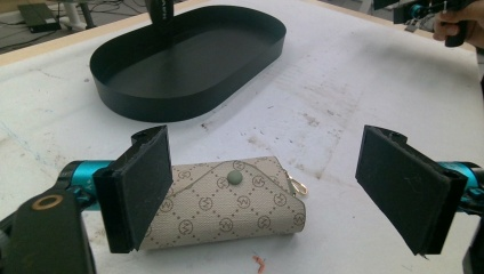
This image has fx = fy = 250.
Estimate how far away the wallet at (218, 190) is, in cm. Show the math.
Real size ≈ 5.1 cm
Opposite edges: (215, 163), (224, 240)
Size in the image = √((224 - 215)² + (240 - 163)²) = 78 px
Distance from the camera = focal length · real size / size in the image = 250 · 5.1 / 78 = 16.3 cm
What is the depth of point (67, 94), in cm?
26.6
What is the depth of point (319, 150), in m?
0.24
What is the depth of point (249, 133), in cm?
25.0
